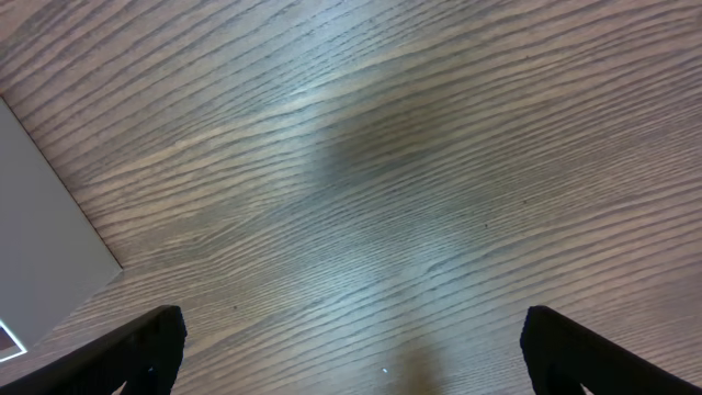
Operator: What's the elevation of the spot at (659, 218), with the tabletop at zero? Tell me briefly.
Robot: Measured up from the tabletop, the spot at (659, 218) is at 0.0cm.
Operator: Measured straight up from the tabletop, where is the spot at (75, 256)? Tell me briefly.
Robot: Relative to the tabletop, the height of the spot at (75, 256) is 3.1cm.
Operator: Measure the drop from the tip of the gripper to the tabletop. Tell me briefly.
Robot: The tool tip's height over the tabletop is 17.7cm.
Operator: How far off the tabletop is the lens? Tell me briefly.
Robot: The lens's height over the tabletop is 25.4cm.
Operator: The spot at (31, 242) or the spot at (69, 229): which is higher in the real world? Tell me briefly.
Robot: Of the spot at (31, 242) and the spot at (69, 229), the spot at (31, 242) is higher.
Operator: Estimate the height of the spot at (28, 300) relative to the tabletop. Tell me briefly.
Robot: Relative to the tabletop, the height of the spot at (28, 300) is 7.6cm.
